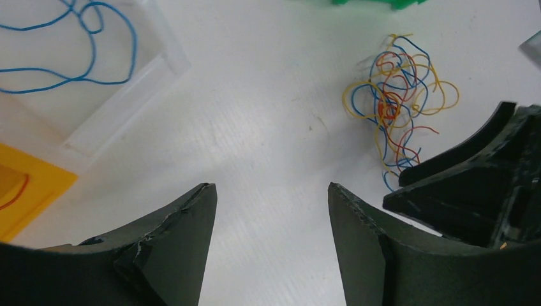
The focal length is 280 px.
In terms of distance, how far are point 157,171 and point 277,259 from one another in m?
0.151

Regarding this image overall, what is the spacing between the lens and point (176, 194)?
0.250 m

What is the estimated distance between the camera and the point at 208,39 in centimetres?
25.5

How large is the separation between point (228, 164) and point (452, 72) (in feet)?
1.120

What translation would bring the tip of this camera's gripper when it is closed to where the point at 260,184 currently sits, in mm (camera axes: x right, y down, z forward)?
(-12, 11, 132)

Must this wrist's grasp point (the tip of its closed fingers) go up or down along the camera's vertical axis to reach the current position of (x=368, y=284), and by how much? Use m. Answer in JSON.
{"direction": "down", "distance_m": 0.022}

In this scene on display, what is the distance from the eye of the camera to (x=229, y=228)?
0.271 meters

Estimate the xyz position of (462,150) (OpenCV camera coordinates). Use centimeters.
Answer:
(17.7, -0.5, 25.8)

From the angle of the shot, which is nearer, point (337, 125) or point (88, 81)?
point (88, 81)

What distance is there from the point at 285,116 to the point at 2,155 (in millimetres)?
216

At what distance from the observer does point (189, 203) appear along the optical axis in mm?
109

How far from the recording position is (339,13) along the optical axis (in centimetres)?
30.9

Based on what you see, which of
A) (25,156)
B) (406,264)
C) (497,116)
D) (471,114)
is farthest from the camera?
(471,114)

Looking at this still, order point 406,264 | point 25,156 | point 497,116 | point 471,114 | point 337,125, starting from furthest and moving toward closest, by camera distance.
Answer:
1. point 471,114
2. point 337,125
3. point 497,116
4. point 25,156
5. point 406,264

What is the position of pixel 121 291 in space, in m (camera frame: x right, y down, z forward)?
(-0.034, 0.030, 0.061)

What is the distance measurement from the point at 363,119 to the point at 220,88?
0.172 metres

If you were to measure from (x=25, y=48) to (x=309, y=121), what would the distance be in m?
0.247

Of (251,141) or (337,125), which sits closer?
(251,141)

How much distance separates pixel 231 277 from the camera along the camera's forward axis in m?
0.275

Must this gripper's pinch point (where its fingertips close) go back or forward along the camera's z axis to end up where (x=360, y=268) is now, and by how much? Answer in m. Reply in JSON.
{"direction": "back", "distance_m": 0.054}

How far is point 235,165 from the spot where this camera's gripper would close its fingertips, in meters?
0.126

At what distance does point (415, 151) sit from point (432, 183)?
0.562 feet

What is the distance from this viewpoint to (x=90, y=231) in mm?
225

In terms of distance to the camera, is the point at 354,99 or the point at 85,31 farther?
the point at 354,99

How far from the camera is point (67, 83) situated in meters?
0.215

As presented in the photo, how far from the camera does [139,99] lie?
0.667 feet

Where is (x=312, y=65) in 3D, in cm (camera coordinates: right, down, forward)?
(4.1, -9.7, 29.8)
